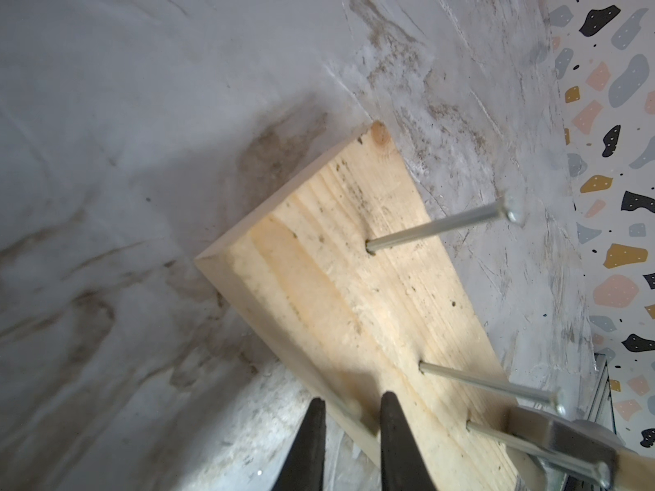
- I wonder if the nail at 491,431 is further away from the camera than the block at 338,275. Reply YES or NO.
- YES
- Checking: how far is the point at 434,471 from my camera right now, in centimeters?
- 10.8 centimeters
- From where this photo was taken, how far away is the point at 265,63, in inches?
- 4.8 inches
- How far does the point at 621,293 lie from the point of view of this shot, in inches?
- 17.6 inches
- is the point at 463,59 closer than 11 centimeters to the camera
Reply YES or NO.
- NO
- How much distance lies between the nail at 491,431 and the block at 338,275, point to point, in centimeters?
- 11.1 centimeters
